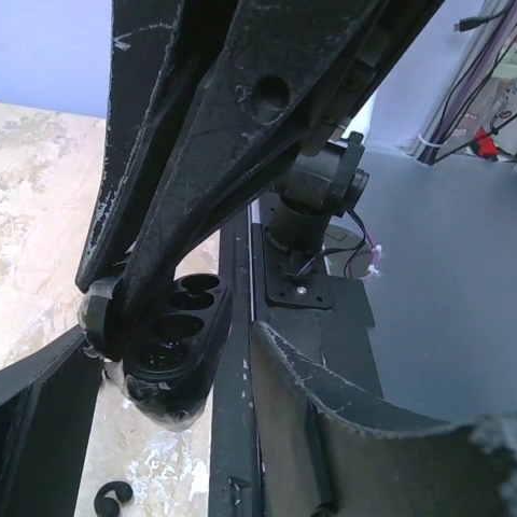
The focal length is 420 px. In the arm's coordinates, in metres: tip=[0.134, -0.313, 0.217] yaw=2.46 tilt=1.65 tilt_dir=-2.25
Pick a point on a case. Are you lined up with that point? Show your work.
Case: pixel (176, 333)
Going straight down, the gripper lands at: (175, 331)
Offset right in the picture: about -0.001 m
Offset up in the picture: about -0.012 m
Picture right, in the arm's axes = (cos(yaw), sin(yaw)) = (cos(2.46), sin(2.46)) = (-0.777, 0.630)
Picture up, in the arm's axes = (-sin(yaw), cos(yaw)) = (-0.630, -0.777)
Move = offset right * picture right + offset up * picture up = -0.001 * (-0.777, 0.630) + (-0.012) * (-0.630, -0.777) = (0.008, 0.009) m
Goal = tip + move = (0.134, -0.313) + (0.008, 0.009) = (0.142, -0.304) m
Length of the move = sqrt(0.008^2 + 0.009^2) = 0.012 m
Lined up (within 0.02 m)? 0.012 < 0.02, so yes
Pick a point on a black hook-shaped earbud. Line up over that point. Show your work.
Black hook-shaped earbud: pixel (111, 498)
Going straight down, the gripper lands at: (175, 331)
Offset right in the picture: about -0.032 m
Offset up in the picture: about 0.004 m
Picture right, in the arm's axes = (cos(yaw), sin(yaw)) = (cos(2.46), sin(2.46)) = (-0.777, 0.630)
Picture up, in the arm's axes = (-sin(yaw), cos(yaw)) = (-0.630, -0.777)
Move = offset right * picture right + offset up * picture up = -0.032 * (-0.777, 0.630) + 0.004 * (-0.630, -0.777) = (0.022, -0.023) m
Goal = tip + move = (0.134, -0.313) + (0.022, -0.023) = (0.156, -0.336) m
Length of the move = sqrt(0.022^2 + (-0.023)^2) = 0.032 m
Already lined up (within 0.02 m)? 0.032 >= 0.02, so no
